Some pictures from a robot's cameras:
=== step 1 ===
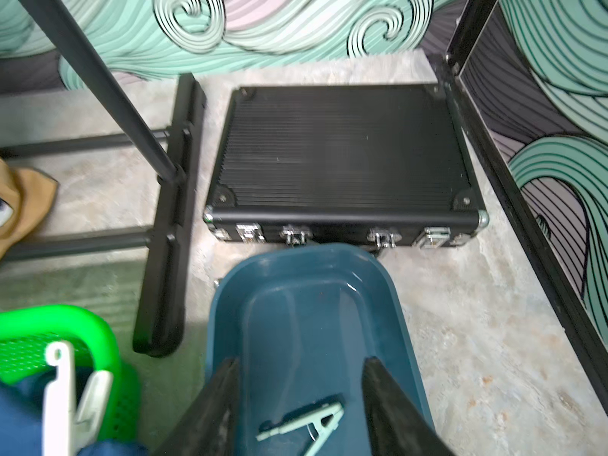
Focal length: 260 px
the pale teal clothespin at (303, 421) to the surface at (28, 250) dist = 35.6 cm
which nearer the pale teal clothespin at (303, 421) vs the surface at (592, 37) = the pale teal clothespin at (303, 421)
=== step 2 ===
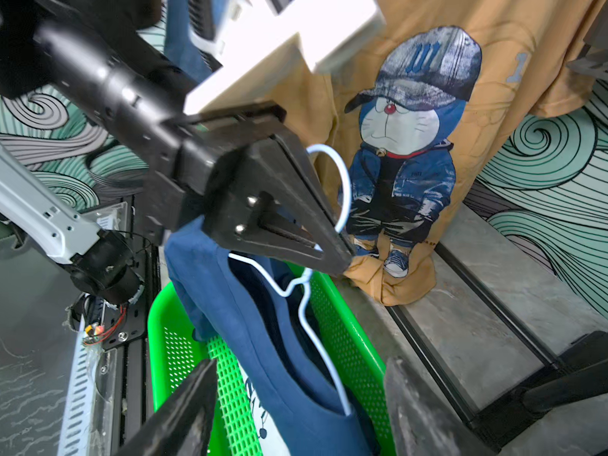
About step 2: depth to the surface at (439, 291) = 49.3 cm
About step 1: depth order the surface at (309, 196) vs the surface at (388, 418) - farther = the surface at (309, 196)
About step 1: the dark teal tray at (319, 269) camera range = 26.9 cm
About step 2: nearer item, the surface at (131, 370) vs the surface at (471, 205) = the surface at (131, 370)
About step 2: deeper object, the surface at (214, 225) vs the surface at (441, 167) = the surface at (441, 167)
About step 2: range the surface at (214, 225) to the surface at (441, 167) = 37.0 cm
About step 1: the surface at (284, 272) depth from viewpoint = 26.7 cm
